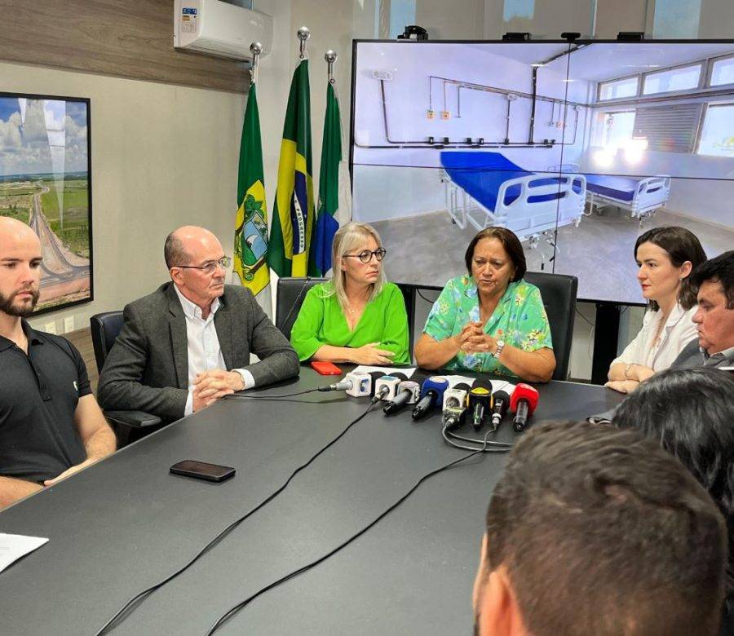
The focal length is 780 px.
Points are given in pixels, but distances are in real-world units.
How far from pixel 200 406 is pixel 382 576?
1.18 m

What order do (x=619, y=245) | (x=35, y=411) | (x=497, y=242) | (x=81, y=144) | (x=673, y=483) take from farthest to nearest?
(x=619, y=245)
(x=81, y=144)
(x=497, y=242)
(x=35, y=411)
(x=673, y=483)

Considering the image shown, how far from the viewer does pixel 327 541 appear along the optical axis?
5.22ft

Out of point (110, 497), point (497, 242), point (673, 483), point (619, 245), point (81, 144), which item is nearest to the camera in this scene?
point (673, 483)

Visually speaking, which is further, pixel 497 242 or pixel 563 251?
pixel 563 251

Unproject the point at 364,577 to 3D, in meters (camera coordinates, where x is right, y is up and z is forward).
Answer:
(0.00, -0.48, 1.46)

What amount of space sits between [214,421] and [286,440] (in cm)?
27

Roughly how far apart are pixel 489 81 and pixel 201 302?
7.66ft

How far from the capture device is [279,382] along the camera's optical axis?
2682 mm

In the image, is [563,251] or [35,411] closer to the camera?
[35,411]

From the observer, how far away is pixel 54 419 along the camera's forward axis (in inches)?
91.4

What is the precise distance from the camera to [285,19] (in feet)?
16.4

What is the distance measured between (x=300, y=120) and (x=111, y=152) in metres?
1.18

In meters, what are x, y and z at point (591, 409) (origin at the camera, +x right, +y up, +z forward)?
(0.70, -0.28, 2.43)

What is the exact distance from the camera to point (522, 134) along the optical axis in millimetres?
4348

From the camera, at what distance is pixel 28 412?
87.6 inches

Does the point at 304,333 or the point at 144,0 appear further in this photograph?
the point at 144,0

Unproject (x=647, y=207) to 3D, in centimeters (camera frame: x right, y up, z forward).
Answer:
(152, 60, 424)

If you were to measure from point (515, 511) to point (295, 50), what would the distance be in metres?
4.76

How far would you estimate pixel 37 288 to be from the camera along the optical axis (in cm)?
235

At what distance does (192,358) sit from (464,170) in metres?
2.28

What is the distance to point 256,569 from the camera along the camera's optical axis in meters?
1.48

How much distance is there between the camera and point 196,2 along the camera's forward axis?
4.20 metres
